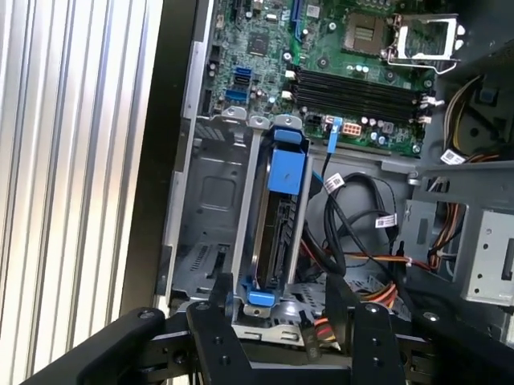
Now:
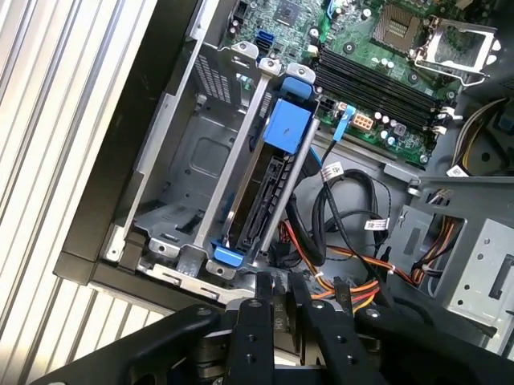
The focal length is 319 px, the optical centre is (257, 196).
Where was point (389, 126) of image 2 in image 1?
[377, 127]
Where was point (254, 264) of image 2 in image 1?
[284, 293]
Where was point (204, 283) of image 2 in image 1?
[246, 327]
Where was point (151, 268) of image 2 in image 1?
hidden
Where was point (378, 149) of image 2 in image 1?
[371, 149]
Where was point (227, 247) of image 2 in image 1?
[258, 289]
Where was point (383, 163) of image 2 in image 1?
[379, 161]
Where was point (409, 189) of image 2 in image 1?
[409, 180]
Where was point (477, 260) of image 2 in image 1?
[483, 250]
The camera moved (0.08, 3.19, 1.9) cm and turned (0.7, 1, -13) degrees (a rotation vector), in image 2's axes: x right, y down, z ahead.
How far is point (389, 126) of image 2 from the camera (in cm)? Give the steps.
Same point in image 1: (377, 127)
Lens distortion: small
Corrected for the turn = (377, 127) rotated by (-0.7, -1, 13) degrees = (382, 159)
Shift in y = 159 − 126 = 33 px
Pixels from centre = 159 − 196 = -37 px
Depth = (focal length × move down − pixels from centre × move ahead) ÷ shift = (319 × 3.19 − (-37) × 1.9) ÷ 33 = (1017.61 − (-70.3)) ÷ 33 = 1087.91 ÷ 33 = 33.0 cm
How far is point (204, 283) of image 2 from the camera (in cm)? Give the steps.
Same point in image 1: (246, 327)
Lens distortion: small
Corrected for the turn = (246, 327) rotated by (-0.7, -1, 13) degrees = (211, 325)
Shift in y = 325 − 283 = 42 px
Pixels from centre = 325 − 196 = 129 px
Depth = (focal length × move down − pixels from centre × move ahead) ÷ shift = (319 × 3.19 − 129 × 1.9) ÷ 42 = (1017.61 − 245.1) ÷ 42 = 772.51 ÷ 42 = 18.4 cm
